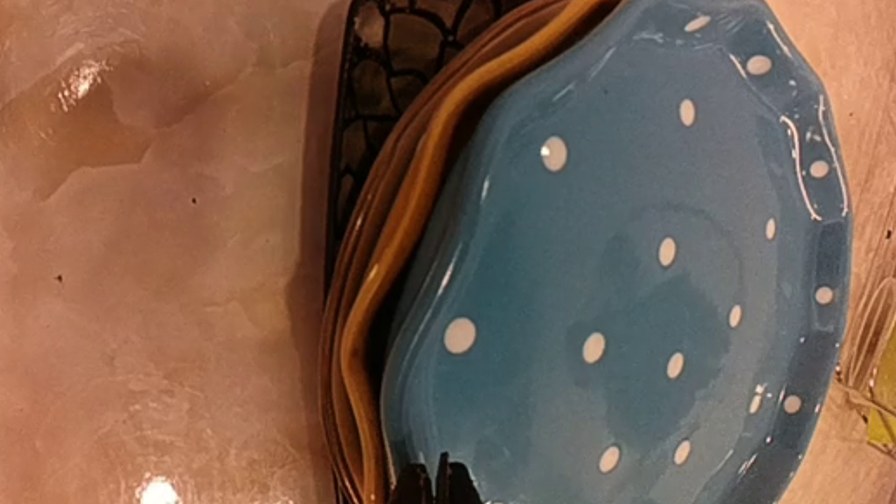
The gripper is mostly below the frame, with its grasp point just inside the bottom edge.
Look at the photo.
Before grasping the yellow plate located at (402, 226), what lateral and vertical alignment move is needed? Roughly is fine. Reply in plain English. 0.01 m left and 0.03 m up, roughly.
How far does the arm still need to advance before the fingertips are even with the yellow plate located at (402, 226)? Roughly is fine. Reply in plain English. The yellow plate located at (402, 226): 0.03 m.
